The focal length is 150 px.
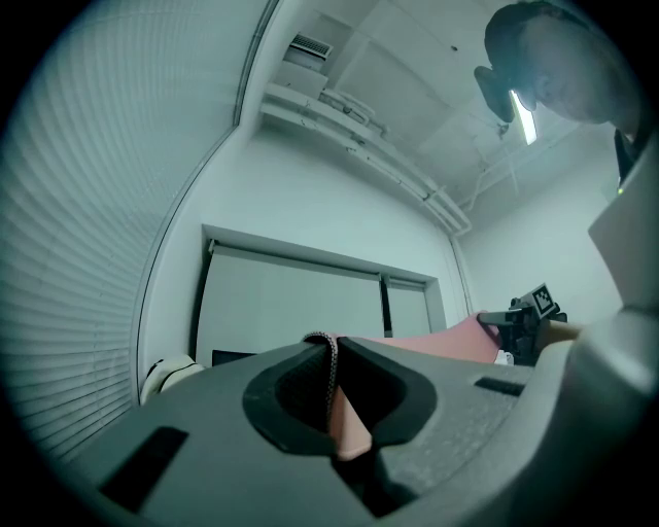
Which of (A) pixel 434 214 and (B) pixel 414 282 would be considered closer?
(B) pixel 414 282

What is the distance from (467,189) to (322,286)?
11.060ft

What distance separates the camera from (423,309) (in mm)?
1644

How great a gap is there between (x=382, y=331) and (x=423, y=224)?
5.552 feet

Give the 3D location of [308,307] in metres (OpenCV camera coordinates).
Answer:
(-0.135, 0.286, 0.968)

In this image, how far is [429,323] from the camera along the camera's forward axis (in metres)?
1.606

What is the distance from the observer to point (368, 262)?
1.189 meters

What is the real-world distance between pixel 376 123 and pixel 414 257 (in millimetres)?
1477

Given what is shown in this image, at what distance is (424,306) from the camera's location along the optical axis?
5.480ft

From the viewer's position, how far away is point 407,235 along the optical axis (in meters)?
1.638

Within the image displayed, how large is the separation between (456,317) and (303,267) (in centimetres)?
204.7

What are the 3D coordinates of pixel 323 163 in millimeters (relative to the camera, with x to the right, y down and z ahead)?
(-58, -995, 1403)

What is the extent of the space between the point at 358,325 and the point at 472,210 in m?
3.356

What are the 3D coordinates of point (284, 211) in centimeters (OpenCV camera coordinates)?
(-29.2, -33.3, 96.5)

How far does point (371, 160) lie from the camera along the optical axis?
137.0 cm

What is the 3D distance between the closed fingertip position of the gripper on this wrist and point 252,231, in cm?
85.9

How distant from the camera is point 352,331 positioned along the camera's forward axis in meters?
1.049

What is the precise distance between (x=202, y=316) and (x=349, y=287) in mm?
972

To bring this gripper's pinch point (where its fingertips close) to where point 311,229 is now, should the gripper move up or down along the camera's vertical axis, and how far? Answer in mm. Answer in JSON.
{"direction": "up", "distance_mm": 277}

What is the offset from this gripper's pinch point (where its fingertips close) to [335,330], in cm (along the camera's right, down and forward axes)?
(2.9, 40.5, 88.1)

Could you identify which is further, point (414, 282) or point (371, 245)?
point (414, 282)

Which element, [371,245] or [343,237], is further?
[371,245]

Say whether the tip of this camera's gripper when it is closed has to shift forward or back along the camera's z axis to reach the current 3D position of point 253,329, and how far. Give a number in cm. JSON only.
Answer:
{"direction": "forward", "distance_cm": 65.8}

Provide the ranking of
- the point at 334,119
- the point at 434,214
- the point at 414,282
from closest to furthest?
the point at 334,119 < the point at 414,282 < the point at 434,214

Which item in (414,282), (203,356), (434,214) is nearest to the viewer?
(203,356)

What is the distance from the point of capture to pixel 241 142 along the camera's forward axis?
86.7 centimetres

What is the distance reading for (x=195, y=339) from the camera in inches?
26.49
